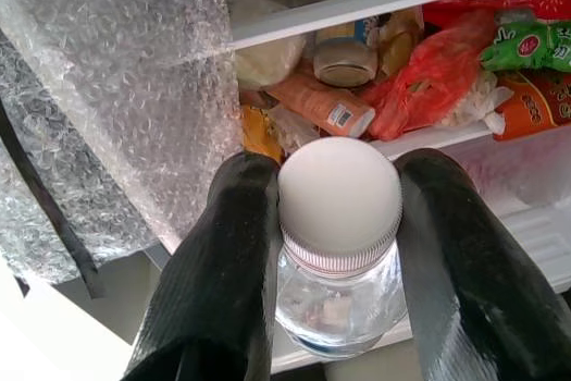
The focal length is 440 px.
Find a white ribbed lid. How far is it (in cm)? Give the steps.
Position in the image: (339, 187)
Edges: (339, 137), (339, 274)
Size in pixels = 274 - 137 = 137 px
True size ≈ 2.9 cm
Distance from the camera = focal length × true size / size in pixels = 440 × 2.9 / 137 = 9.3 cm
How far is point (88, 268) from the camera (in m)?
0.324
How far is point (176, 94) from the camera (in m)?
0.296
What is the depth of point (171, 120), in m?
0.303
